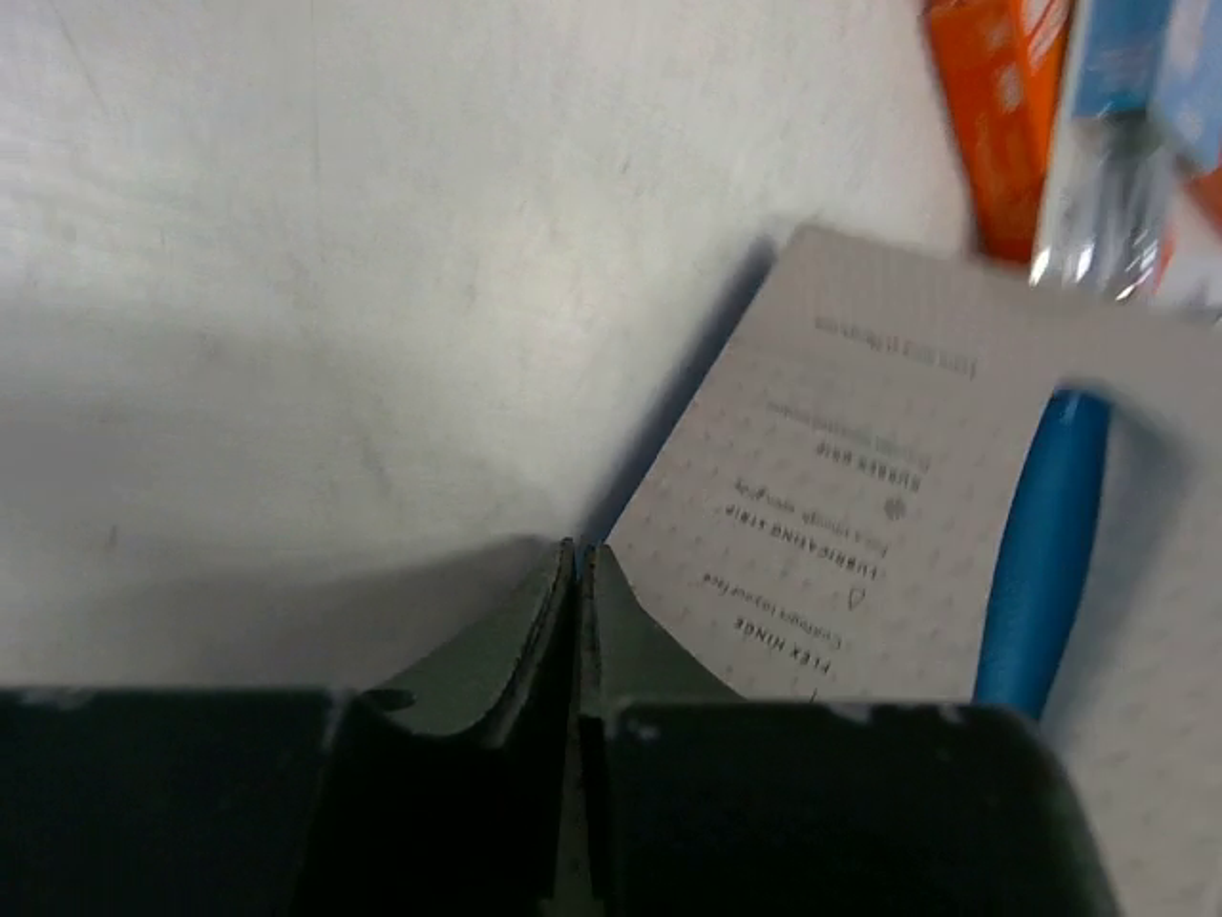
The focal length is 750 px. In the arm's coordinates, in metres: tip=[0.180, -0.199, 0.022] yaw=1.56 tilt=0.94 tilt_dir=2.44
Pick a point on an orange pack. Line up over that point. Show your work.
Orange pack: pixel (999, 48)
Where the gripper would land: (536, 535)
Gap right in the image ≈ 0.150 m
Gap up in the image ≈ 0.122 m
Image right, in the arm's axes = (cos(yaw), sin(yaw)) = (cos(1.56), sin(1.56)) = (0.011, 1.000)
Image up, in the arm's axes = (-sin(yaw), cos(yaw)) = (-1.000, 0.011)
Move = gap right × image right + gap up × image up = 0.150 × (0.011, 1.000) + 0.122 × (-1.000, 0.011) = (-0.120, 0.151) m
New position = tip + move = (0.180, -0.199) + (-0.120, 0.151) = (0.060, -0.048) m
Length of the move = √((-0.120)² + 0.151²) = 0.193 m
Lined up before moving (within 0.02 m)? 0.193 ≥ 0.02, so no
